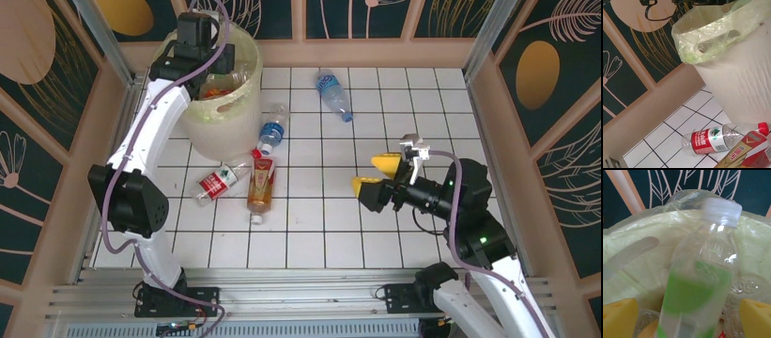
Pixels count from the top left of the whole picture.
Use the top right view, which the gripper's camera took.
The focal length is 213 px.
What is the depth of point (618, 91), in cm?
78.3
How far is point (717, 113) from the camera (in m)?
0.69
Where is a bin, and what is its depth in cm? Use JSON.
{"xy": [758, 73], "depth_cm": 43.7}
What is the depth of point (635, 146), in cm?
79.0
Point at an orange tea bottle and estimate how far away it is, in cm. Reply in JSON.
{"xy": [742, 161], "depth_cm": 42.1}
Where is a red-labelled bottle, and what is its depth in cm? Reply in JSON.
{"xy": [712, 140], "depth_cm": 52.1}
